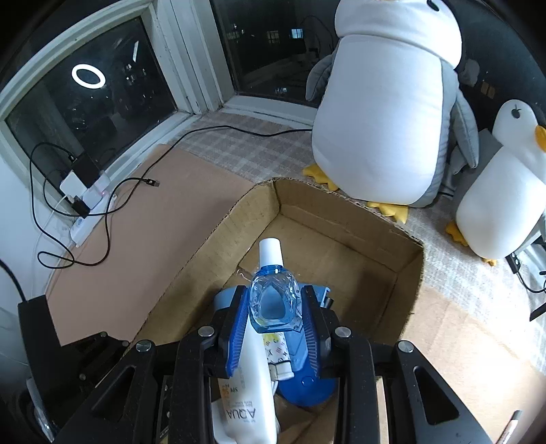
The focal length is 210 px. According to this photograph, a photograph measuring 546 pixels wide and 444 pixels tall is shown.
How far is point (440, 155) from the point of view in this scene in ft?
0.52

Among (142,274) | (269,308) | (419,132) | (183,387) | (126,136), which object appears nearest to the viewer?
(183,387)

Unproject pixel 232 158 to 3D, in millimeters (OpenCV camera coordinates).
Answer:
(-70, -132, 331)

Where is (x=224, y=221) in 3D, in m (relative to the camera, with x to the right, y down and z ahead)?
(-0.045, -0.014, 0.186)

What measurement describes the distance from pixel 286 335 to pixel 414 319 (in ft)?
0.44

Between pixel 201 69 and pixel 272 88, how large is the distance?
17.3 cm

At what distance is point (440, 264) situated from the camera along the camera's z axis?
19.6 cm

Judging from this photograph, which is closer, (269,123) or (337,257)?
(337,257)

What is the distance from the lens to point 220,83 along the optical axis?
388mm

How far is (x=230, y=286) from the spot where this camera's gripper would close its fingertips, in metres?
0.10

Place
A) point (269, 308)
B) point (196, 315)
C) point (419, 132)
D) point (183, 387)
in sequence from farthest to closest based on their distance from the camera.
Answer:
1. point (196, 315)
2. point (419, 132)
3. point (269, 308)
4. point (183, 387)

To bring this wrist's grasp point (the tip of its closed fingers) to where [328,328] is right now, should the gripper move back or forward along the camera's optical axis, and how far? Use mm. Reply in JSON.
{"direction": "back", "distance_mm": 49}

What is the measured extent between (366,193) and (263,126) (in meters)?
0.26

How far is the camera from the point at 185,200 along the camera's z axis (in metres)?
0.30

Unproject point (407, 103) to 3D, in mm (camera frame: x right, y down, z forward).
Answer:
(115, -116, 128)

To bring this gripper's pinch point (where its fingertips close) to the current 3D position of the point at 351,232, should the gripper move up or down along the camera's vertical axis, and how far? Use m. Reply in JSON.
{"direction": "up", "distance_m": 0.041}

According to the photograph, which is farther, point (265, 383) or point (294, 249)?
point (294, 249)

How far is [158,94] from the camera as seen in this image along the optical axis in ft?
1.20

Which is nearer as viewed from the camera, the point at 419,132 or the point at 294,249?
the point at 419,132

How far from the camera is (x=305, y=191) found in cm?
19.9

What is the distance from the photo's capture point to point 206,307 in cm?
20.6

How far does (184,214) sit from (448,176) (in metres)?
0.41

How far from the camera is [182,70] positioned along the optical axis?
13.11 inches

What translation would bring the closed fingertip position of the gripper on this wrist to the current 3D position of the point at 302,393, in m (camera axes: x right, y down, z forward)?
(0.022, 0.096, 0.013)

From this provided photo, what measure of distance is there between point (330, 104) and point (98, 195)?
0.42 meters

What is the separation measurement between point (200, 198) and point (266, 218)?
12.0 cm

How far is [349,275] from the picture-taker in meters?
0.20
